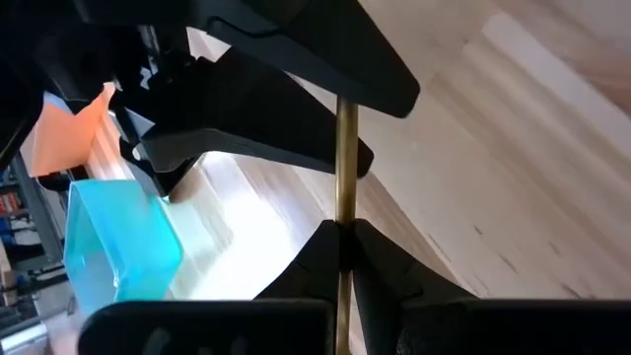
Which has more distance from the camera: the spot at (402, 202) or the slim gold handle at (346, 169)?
The spot at (402, 202).

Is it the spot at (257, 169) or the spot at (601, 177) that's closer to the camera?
The spot at (601, 177).

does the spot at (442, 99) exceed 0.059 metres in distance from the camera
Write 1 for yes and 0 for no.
1

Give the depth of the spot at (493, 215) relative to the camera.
0.132 metres.

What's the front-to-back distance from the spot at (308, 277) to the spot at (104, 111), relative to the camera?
0.357 metres.

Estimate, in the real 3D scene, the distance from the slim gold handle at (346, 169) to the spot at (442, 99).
0.069 metres.

